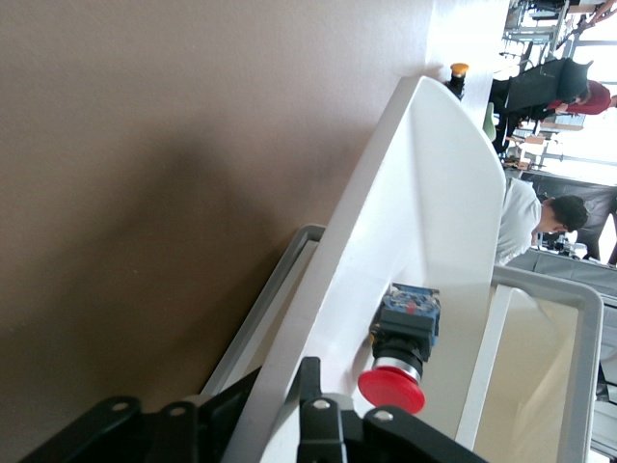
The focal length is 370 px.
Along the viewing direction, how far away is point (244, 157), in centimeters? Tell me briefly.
In this image, the depth of point (244, 157) is roughly 31.7 cm.

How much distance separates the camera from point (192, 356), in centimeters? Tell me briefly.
Seen from the camera, point (192, 356) lies at a depth of 32.3 cm.

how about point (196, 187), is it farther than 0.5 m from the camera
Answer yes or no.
no

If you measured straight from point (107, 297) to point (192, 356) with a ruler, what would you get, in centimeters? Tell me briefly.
The distance of point (107, 297) from point (192, 356) is about 10.9 cm.

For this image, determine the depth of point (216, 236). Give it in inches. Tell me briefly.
In this image, the depth of point (216, 236) is roughly 12.3 in.

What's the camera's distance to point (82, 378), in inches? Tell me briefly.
The estimated depth of point (82, 378) from the camera is 9.4 in.

